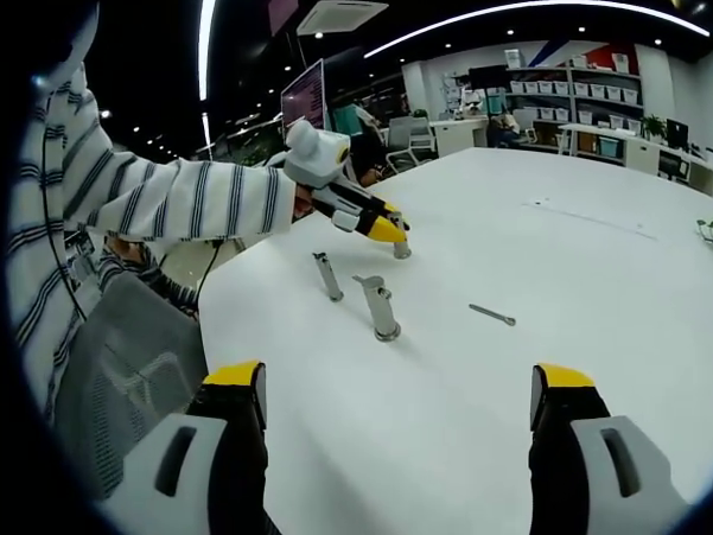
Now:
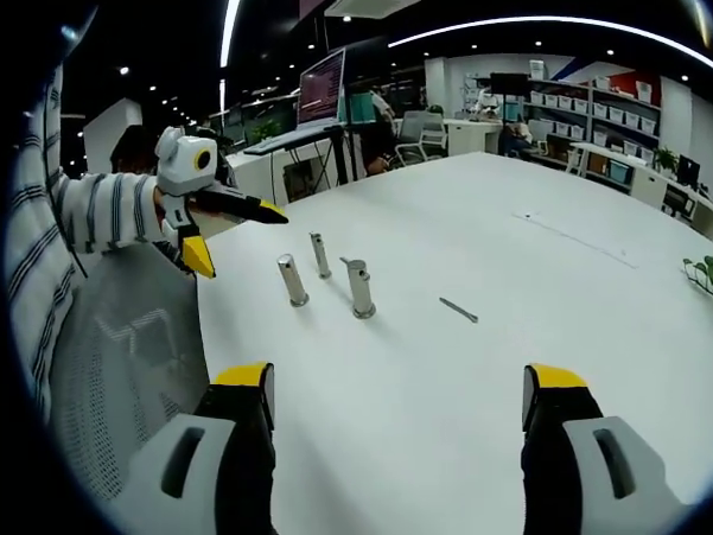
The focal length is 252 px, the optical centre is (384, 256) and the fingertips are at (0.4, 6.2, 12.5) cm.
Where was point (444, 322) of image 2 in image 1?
[478, 330]
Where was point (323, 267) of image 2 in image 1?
[333, 289]
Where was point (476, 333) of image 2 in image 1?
[515, 337]
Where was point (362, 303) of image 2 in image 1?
[384, 324]
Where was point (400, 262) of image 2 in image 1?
[417, 272]
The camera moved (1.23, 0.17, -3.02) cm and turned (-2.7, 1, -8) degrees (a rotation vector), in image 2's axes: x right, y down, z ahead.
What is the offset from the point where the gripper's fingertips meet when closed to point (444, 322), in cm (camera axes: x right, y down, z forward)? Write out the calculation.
In image 1: (478, 330)
Lens distortion: too large to triangulate
Estimated depth ≈ 25.8 cm
Right of the camera ≈ 6.4 cm
Down from the camera ≈ 7.0 cm
Offset = (right, down, depth) - fingertips = (6.4, 7.0, 25.8) - (0.4, 6.2, 12.5) = (6.0, 0.8, 13.3) cm
If I closed now, would that point be between the fingertips? no
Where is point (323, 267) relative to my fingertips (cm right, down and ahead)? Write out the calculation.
In image 1: (333, 289)
Lens distortion: small
Without the rotation = (333, 289) rotated by (2.7, -1, 8) degrees = (325, 269)
Parallax in x = 325 - 323 = 2 px, too small to triangulate
Estimated depth ≈ 33.3 cm
Right of the camera ≈ -8.3 cm
Down from the camera ≈ 1.4 cm
Offset = (right, down, depth) - fingertips = (-8.3, 1.4, 33.3) - (0.4, 6.2, 12.5) = (-8.7, -4.8, 20.8) cm
If I closed now, would that point be between the fingertips? no
